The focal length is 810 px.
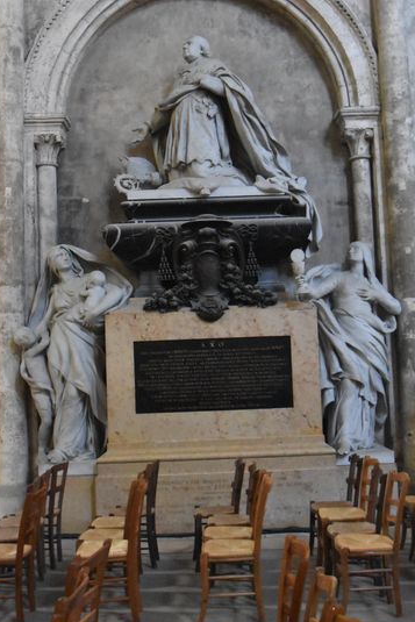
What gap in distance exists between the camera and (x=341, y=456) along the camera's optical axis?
26.5ft

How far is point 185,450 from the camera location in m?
7.78

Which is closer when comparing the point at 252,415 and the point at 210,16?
the point at 252,415

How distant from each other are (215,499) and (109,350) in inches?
69.2

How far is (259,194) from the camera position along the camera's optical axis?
8.62 meters

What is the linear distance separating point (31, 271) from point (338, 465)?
13.0 feet

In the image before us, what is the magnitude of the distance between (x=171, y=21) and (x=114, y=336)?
4.44 meters

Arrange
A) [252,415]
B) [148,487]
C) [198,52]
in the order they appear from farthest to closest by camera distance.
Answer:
[198,52] → [252,415] → [148,487]

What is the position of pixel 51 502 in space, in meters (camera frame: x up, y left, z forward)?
(-1.51, 1.23, 6.44)

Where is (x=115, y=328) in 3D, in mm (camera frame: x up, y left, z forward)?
(-171, 906, 8010)

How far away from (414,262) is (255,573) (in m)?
4.82

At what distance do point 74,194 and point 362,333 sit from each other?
3861 millimetres

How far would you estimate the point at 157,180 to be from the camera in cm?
932

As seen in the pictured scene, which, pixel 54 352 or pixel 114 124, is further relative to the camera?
pixel 114 124

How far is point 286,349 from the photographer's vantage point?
801cm

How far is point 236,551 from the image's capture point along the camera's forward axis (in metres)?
5.01

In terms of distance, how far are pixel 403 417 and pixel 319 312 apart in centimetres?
156

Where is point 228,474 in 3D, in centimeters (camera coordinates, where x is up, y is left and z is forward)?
(-153, -20, 758)

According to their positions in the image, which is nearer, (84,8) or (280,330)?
(280,330)

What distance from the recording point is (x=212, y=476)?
298 inches

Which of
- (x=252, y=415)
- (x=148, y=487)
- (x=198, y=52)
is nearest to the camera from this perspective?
(x=148, y=487)

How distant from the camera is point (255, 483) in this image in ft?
19.0

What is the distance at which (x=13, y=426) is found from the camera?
342 inches
